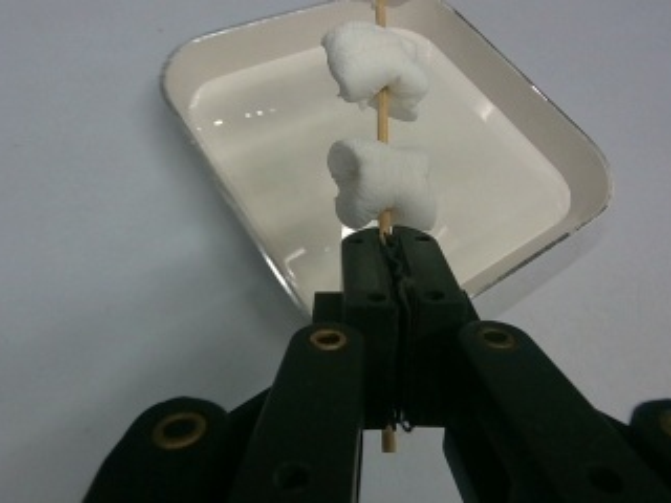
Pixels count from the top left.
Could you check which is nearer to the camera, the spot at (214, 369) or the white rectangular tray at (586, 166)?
the spot at (214, 369)
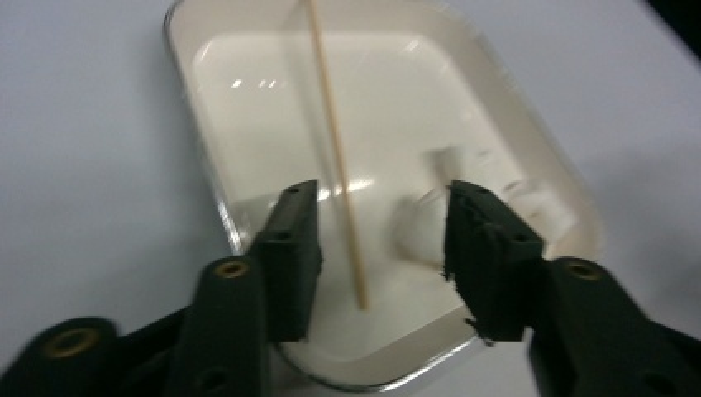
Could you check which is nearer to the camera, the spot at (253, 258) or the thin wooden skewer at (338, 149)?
the spot at (253, 258)
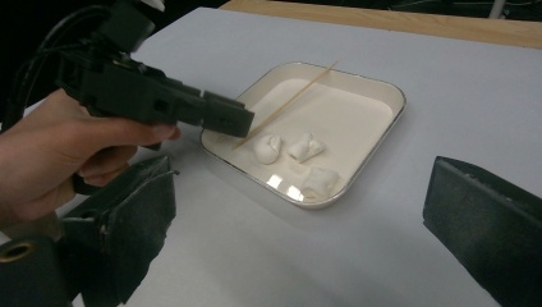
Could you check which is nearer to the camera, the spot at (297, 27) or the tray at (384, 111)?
the tray at (384, 111)
